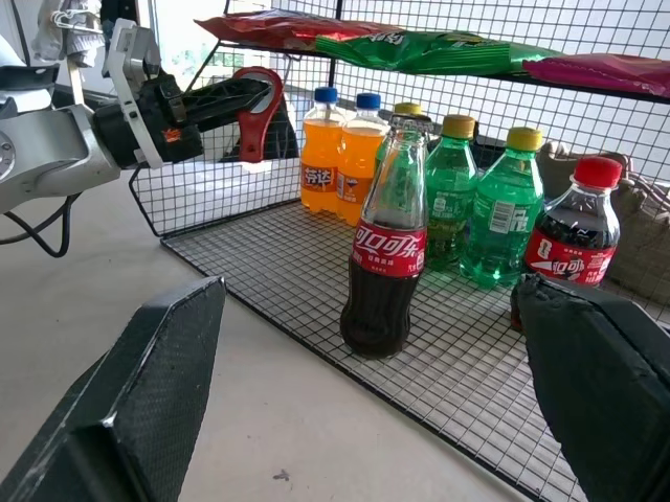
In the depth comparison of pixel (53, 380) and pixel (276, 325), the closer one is pixel (53, 380).
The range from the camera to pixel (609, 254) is 0.305m.
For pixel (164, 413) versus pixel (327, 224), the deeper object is pixel (327, 224).
